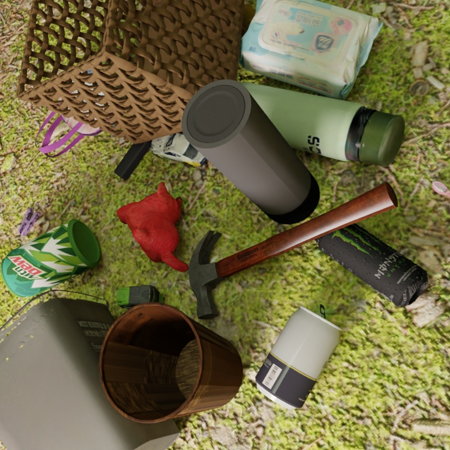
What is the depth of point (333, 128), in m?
0.73
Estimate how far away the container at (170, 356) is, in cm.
70.9
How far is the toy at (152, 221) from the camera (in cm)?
83.3
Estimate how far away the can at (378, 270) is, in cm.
69.6
